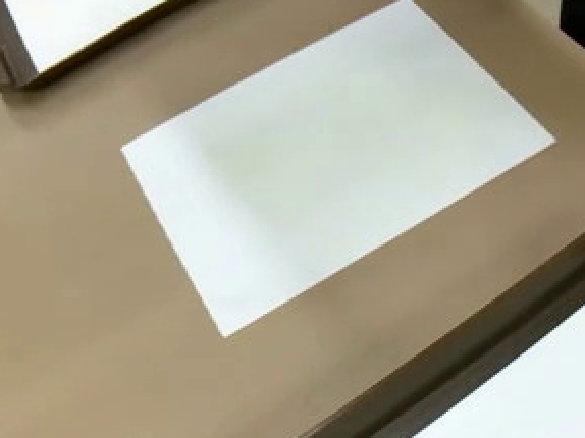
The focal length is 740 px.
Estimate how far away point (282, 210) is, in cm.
55.7
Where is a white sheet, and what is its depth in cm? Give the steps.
Location: (355, 139)
Opposite edges: (171, 243), (475, 65)
Size in pixels = sqrt((475 - 171)^2 + (243 - 65)^2) = 352 px
True size: about 29.1 cm
Depth = focal length * true size / size in pixels = 740 * 29.1 / 352 = 61.2 cm
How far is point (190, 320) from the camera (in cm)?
52.1
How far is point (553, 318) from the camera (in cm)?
47.9
